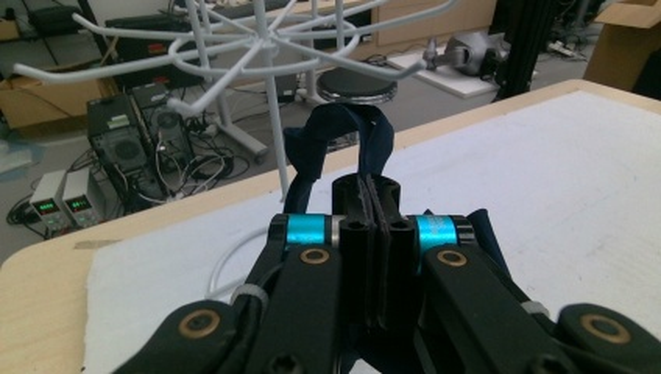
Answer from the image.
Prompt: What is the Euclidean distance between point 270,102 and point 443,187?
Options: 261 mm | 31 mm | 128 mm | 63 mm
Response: 261 mm

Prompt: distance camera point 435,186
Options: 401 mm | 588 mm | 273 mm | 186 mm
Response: 401 mm

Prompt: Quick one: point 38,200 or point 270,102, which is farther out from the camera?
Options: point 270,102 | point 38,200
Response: point 38,200

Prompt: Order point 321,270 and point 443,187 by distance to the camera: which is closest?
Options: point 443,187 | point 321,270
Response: point 321,270

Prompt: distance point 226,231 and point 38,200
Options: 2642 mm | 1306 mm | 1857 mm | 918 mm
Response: 1306 mm

